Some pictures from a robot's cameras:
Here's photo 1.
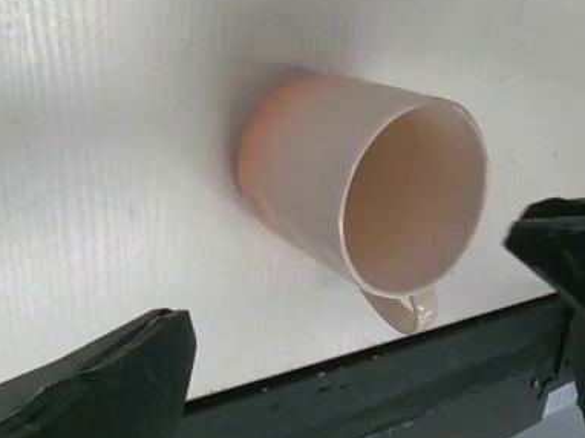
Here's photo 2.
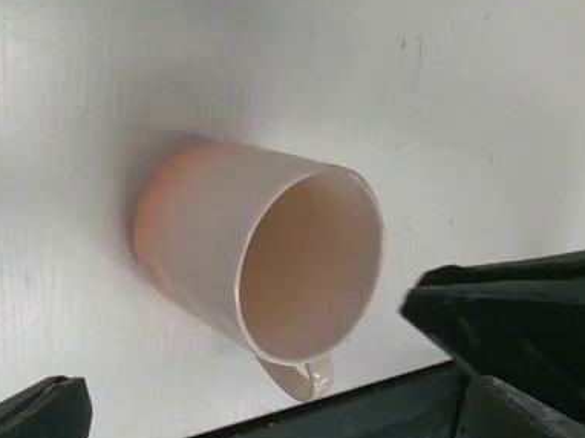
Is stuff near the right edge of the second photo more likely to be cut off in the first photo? Yes
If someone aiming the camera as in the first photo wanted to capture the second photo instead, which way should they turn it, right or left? Right
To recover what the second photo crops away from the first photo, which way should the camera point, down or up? Down
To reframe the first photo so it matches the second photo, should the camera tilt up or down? Up
